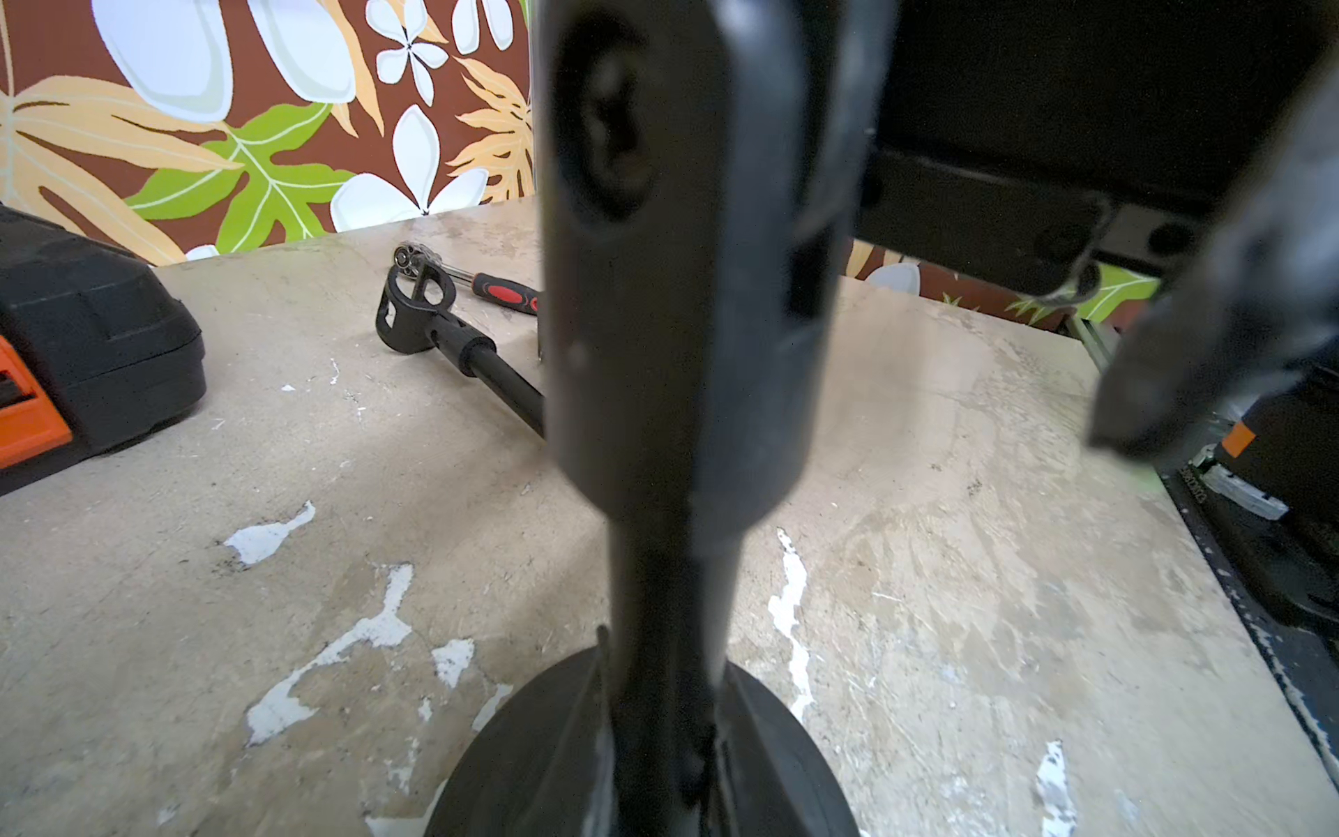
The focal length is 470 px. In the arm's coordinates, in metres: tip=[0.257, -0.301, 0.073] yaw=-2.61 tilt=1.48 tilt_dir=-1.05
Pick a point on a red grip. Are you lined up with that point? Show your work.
Red grip: at (500, 291)
Going straight down, the gripper lands at: (642, 820)
Error right in the image: about -0.126 m
Error up in the image: about 0.309 m
Image right, in the arm's axes = (cos(yaw), sin(yaw)) = (cos(-2.61), sin(-2.61)) = (-0.862, -0.507)
Image up, in the arm's axes = (-sin(yaw), cos(yaw)) = (0.507, -0.862)
Move = error right * image right + error up * image up = -0.126 * (-0.862, -0.507) + 0.309 * (0.507, -0.862) = (0.265, -0.202) m
New position = tip + move = (0.257, -0.301) + (0.265, -0.202) = (0.522, -0.503) m
Distance to move = sqrt(0.265^2 + (-0.202)^2) = 0.333 m
Lined up (within 0.02 m)? 0.333 >= 0.02, so no
